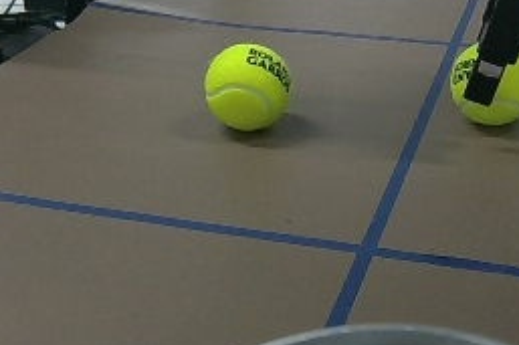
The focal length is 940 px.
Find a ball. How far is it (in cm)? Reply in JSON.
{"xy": [247, 79], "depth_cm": 70.9}
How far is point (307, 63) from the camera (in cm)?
88.0
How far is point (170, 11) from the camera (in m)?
1.022
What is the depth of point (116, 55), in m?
0.896
